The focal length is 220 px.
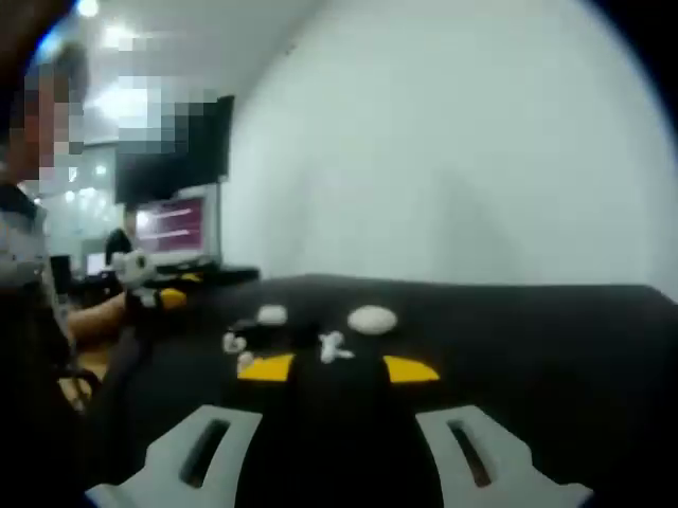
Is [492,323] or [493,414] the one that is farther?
[492,323]

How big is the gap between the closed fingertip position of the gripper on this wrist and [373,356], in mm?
97

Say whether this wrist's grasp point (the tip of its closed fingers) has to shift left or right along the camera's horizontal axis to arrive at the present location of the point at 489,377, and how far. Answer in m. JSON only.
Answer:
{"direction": "right", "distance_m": 0.111}

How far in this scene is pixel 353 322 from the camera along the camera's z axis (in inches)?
11.07

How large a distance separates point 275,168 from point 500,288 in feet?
3.924

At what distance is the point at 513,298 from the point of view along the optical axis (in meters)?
0.311

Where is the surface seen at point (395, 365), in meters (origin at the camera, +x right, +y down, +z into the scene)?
(0.028, 0.054, 0.098)

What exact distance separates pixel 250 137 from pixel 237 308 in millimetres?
1507

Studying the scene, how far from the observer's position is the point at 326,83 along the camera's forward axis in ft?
2.627

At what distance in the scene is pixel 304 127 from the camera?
945 mm

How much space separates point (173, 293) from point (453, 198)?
2.086ft

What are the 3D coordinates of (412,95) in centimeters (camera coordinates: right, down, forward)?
(22.4, -48.6, 53.2)

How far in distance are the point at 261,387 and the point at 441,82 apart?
0.737 meters

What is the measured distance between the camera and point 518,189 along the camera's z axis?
37.3 centimetres

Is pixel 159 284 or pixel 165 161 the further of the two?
pixel 165 161

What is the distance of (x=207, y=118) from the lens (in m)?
0.639

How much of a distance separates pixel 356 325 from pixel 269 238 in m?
1.115

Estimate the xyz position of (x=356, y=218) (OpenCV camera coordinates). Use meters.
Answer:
(0.060, -0.127, 0.770)

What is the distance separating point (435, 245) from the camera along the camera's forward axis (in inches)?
22.16

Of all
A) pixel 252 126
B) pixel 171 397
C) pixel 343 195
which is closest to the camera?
pixel 171 397

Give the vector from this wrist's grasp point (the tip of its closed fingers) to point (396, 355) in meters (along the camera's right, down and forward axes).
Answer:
(0.047, 0.045, 0.077)

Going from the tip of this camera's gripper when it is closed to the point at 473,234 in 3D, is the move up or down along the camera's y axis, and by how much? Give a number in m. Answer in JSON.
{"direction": "up", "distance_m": 0.106}

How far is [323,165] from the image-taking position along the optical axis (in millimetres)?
868

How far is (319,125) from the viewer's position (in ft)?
2.842

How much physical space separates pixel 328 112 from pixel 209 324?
2.915 feet

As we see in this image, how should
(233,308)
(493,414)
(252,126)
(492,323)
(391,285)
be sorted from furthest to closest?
(252,126) > (391,285) > (233,308) > (492,323) > (493,414)
